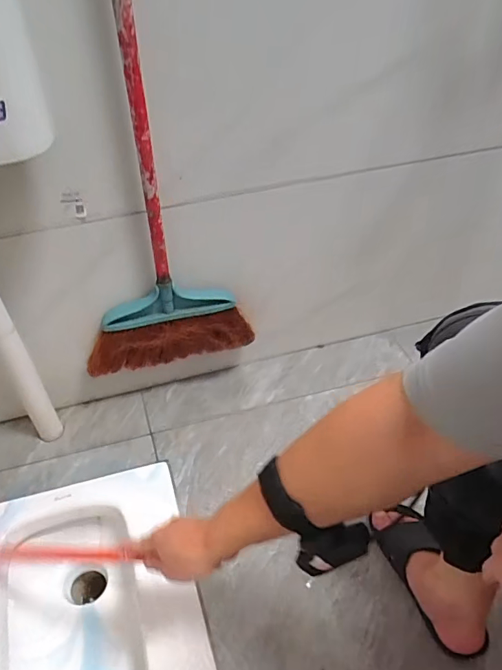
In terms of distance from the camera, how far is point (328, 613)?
2.160 ft

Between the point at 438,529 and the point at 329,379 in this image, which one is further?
the point at 329,379

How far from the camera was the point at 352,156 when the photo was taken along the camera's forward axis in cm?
80.4

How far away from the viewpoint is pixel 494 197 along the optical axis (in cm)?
95.0

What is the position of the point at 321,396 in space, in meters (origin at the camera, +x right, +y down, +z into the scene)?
(0.146, 0.138, 1.006)

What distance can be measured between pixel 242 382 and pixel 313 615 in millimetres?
497

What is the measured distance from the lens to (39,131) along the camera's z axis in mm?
575

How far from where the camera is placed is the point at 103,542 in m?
0.837

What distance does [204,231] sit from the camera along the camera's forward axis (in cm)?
83.7

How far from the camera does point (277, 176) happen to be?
785 mm

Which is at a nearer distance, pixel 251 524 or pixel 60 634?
pixel 251 524

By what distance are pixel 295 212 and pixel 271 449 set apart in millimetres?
436

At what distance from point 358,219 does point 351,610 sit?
2.200 feet

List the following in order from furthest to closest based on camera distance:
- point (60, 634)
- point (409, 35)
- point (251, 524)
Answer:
point (409, 35), point (60, 634), point (251, 524)

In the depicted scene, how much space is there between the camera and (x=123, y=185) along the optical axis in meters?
0.704

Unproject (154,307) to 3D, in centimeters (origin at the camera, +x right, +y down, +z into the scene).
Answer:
(-17.3, -4.3, 83.4)

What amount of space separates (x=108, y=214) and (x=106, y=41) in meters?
0.223

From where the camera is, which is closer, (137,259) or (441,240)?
(137,259)

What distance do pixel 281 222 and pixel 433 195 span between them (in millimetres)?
281

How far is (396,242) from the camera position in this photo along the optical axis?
38.56 inches

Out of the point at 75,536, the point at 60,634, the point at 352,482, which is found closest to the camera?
the point at 352,482

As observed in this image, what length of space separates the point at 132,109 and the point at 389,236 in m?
0.540

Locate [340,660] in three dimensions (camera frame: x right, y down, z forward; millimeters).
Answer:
(128, 465, 613)
